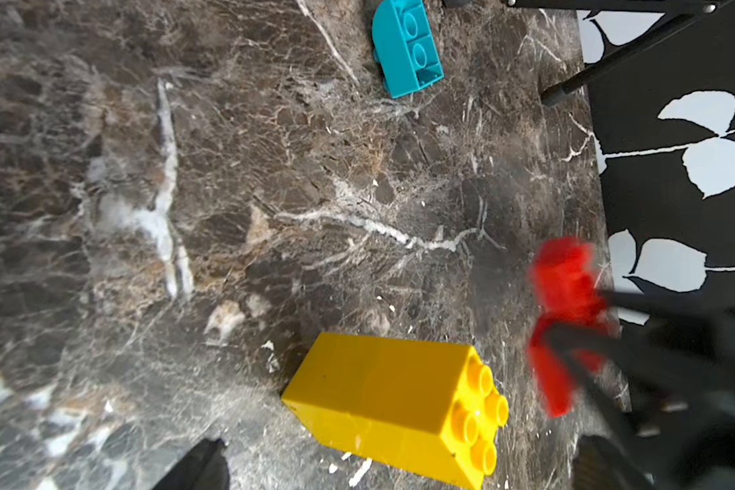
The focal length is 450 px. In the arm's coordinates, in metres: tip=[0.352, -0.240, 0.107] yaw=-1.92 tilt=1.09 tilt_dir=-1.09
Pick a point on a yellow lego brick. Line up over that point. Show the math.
Yellow lego brick: pixel (399, 401)
Spot straight below the gripper: (182, 409)
Gap right in the image ≈ 0.045 m
Gap up in the image ≈ 0.002 m
Image right, in the arm's axes = (cos(yaw), sin(yaw)) = (cos(-1.92), sin(-1.92)) = (-0.342, -0.940)
Image up, in the arm's axes = (-sin(yaw), cos(yaw)) = (0.940, -0.342)
Move = gap right * image right + gap up * image up = 0.045 * (-0.342, -0.940) + 0.002 * (0.940, -0.342) = (-0.014, -0.043) m
Goal = tip + move = (0.352, -0.240) + (-0.014, -0.043) = (0.338, -0.283) m
Length of the move = sqrt((-0.014)^2 + (-0.043)^2) = 0.045 m
Already lined up (within 0.02 m)? 0.045 >= 0.02, so no
